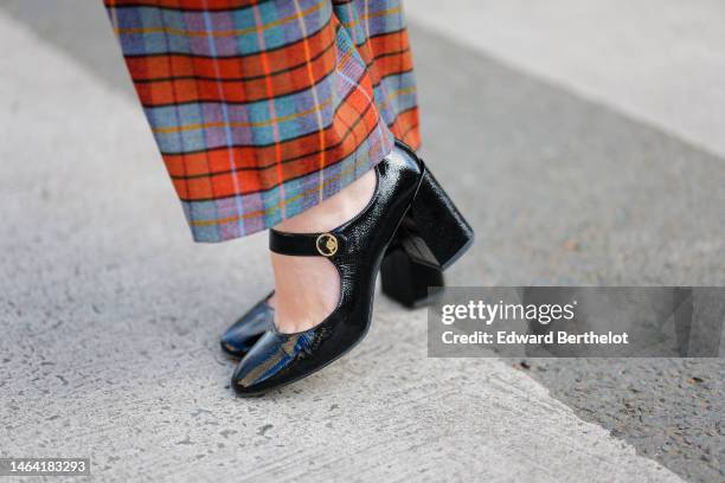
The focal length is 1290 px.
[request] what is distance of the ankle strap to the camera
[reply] 96.5 cm
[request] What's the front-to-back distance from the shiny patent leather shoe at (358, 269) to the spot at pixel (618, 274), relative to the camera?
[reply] 20.9 cm
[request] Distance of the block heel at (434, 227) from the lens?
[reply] 102.2 cm
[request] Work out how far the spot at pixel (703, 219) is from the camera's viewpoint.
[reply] 128.1 cm
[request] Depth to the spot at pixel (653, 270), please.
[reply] 119.2 cm
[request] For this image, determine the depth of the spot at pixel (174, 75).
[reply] 88.6 cm
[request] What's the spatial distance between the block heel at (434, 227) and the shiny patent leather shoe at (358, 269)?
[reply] 7.9 cm
